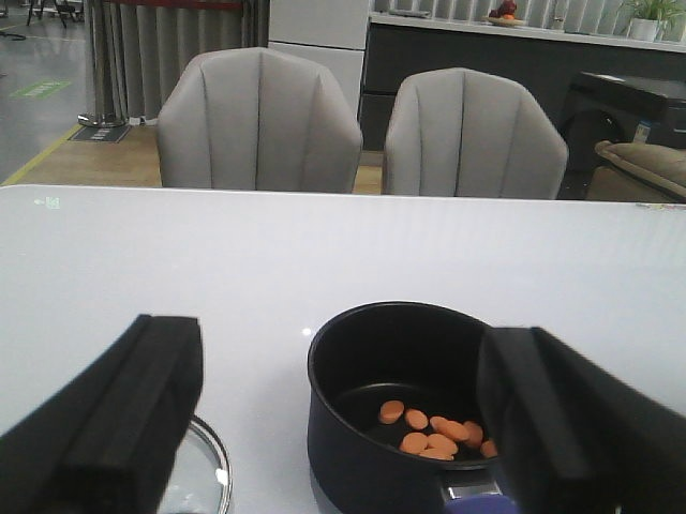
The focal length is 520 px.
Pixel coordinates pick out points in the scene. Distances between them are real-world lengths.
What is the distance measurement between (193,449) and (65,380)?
13.9 cm

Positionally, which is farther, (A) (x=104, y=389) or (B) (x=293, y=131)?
(B) (x=293, y=131)

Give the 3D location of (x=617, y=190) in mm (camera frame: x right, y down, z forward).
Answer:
(900, -142, 1740)

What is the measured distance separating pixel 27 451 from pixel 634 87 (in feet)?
7.479

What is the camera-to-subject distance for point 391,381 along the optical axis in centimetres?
47.1

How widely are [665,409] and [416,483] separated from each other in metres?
0.261

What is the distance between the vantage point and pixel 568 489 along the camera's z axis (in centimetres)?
7.4

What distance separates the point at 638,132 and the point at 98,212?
1.848 metres

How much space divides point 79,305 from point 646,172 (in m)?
1.647

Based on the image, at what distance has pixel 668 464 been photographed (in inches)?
2.55

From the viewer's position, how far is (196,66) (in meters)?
1.254

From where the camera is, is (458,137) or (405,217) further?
(458,137)

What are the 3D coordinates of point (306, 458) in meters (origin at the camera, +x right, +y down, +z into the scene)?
(-0.029, 0.171, 0.400)

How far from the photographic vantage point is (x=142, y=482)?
74 mm

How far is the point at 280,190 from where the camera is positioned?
4.452 ft

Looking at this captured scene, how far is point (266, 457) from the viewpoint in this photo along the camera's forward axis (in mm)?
398

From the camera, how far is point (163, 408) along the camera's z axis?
0.082m

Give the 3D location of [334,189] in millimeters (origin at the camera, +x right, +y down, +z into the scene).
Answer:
(-22, -110, 1304)

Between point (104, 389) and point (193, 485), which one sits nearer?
point (104, 389)

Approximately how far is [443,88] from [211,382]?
3.611ft

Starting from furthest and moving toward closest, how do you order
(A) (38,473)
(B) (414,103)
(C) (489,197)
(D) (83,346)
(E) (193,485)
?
(C) (489,197) > (B) (414,103) > (D) (83,346) > (E) (193,485) > (A) (38,473)

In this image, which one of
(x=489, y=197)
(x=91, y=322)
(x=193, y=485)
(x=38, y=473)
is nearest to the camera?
(x=38, y=473)

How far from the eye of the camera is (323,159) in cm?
129.5
